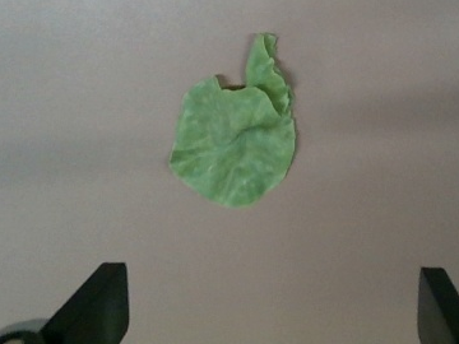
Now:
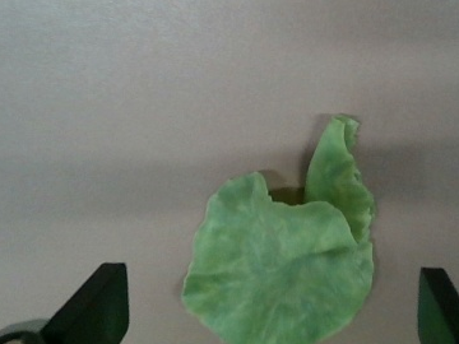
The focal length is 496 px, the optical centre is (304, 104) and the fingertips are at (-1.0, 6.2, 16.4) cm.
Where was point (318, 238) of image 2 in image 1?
[253, 113]
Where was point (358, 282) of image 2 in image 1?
[285, 145]
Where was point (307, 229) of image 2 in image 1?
[245, 107]
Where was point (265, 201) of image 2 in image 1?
[219, 93]
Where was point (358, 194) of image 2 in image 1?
[277, 82]
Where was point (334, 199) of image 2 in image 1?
[261, 85]
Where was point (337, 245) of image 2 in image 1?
[266, 117]
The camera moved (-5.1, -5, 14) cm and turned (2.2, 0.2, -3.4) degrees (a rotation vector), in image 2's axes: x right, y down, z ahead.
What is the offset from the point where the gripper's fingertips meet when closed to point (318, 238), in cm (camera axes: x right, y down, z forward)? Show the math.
In image 1: (253, 113)
Lens distortion: small
Corrected for the turn = (253, 113) rotated by (-2.2, -0.2, 3.4) degrees = (250, 129)
Disparity in y = 129 - 238 = -109 px
Pixels from centre = 129 - 104 = 25 px
Depth = (focal length * move down - pixels from centre * move ahead) / disparity = (496 * (-5) - 25 * 14) / (-109) = (-2480 - 350) / (-109) = -2830 / (-109) = 26.0 cm
Right of the camera = (x - centre x) * depth / focal length = (318 - 304) * 26.0 / 496 = 0.7 cm
Down from the camera = (y - centre y) * depth / focal length = (238 - 104) * 26.0 / 496 = 7.0 cm
Offset = (right, down, depth) - fingertips = (0.7, 7.0, 26.0) - (-1.0, 6.2, 16.4) = (1.7, 0.8, 9.6) cm
Between the fingers? no
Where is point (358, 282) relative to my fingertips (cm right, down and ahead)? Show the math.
In image 1: (285, 145)
Lens distortion: small
Corrected for the turn = (285, 145) rotated by (-2.2, -0.2, 3.4) degrees = (280, 163)
Disparity in y = 163 - 282 = -119 px
Pixels from centre = 163 - 104 = 59 px
Depth = (focal length * move down - pixels from centre * move ahead) / disparity = (496 * (-5) - 59 * 14) / (-119) = (-2480 - 826) / (-119) = -3306 / (-119) = 27.8 cm
Right of the camera = (x - centre x) * depth / focal length = (358 - 304) * 27.8 / 496 = 3.0 cm
Down from the camera = (y - centre y) * depth / focal length = (282 - 104) * 27.8 / 496 = 10.0 cm
Offset = (right, down, depth) - fingertips = (3.0, 10.0, 27.8) - (-1.0, 6.2, 16.4) = (4.0, 3.8, 11.4) cm
Between the fingers? no
